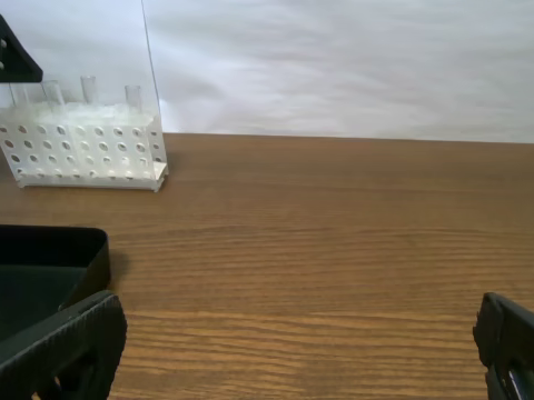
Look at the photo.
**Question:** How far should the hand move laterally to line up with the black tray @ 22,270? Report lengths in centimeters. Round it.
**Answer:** 26 cm left

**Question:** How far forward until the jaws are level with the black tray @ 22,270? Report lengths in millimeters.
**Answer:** approximately 155 mm

